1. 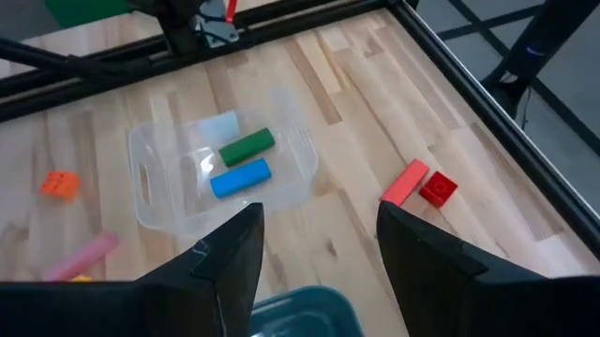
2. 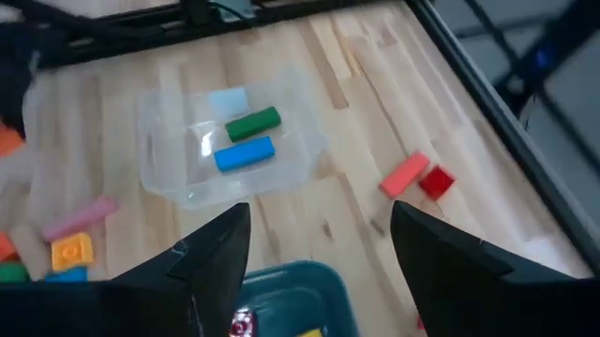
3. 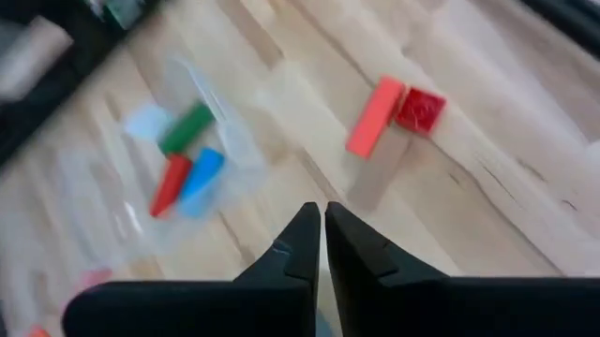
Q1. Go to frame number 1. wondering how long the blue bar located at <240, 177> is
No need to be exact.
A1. 3 inches

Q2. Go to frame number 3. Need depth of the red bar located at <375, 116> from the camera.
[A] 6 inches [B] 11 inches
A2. B

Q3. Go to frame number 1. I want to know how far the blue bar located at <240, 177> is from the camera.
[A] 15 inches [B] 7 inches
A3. A

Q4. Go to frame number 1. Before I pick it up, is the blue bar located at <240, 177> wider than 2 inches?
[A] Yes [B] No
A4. B

